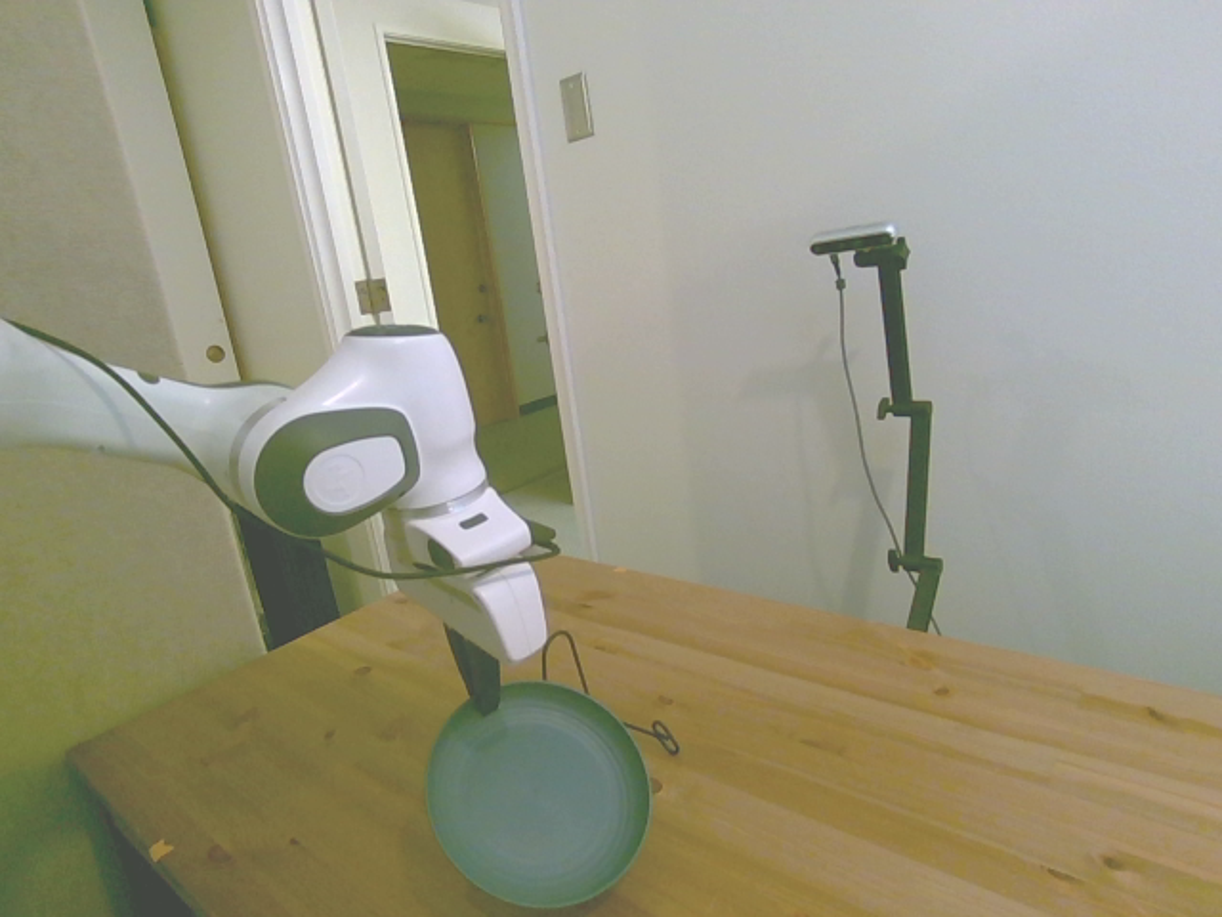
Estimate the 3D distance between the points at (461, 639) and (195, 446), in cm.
25.9
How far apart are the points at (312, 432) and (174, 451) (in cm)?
13.4
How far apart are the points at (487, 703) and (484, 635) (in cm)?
11.7
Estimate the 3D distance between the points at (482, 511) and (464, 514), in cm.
1.4
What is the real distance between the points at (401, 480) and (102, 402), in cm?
19.9
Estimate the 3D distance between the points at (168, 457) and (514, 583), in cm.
26.3
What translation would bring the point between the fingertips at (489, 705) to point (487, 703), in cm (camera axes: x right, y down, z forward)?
0.0, -0.6, -1.3
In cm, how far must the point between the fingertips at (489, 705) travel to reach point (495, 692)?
2.0
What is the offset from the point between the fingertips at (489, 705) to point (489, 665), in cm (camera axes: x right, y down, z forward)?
0.5, -4.4, -2.8
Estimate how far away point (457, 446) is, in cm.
56.4
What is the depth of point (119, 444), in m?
0.51
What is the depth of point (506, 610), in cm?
55.3
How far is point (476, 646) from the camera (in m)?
0.63
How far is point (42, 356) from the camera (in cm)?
44.4
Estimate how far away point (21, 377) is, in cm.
40.9
